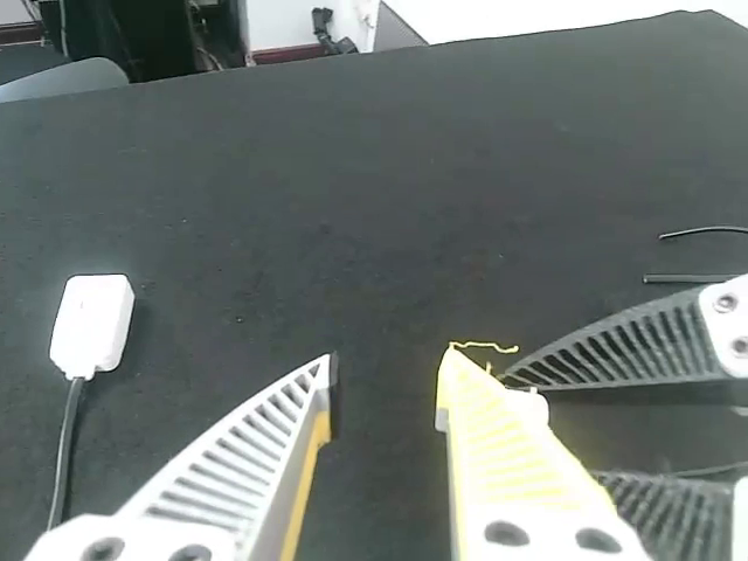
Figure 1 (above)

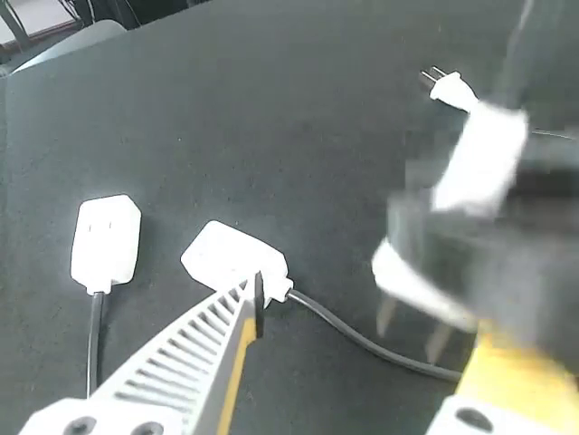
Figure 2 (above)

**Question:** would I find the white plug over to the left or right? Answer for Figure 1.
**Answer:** Left

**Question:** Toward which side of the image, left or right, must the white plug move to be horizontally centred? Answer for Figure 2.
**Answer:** Right

